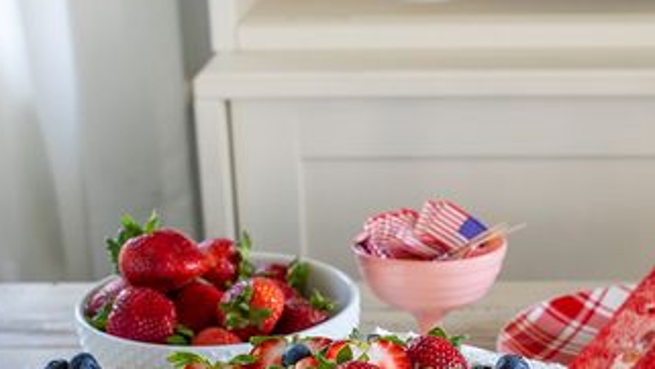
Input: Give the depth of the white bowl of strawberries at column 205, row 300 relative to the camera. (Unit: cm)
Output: about 136.1 cm
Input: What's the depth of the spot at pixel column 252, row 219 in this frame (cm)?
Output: about 184.4 cm
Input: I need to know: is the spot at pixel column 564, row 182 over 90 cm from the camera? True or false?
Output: true
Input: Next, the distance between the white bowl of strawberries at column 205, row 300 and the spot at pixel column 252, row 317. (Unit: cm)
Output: about 3.8 cm
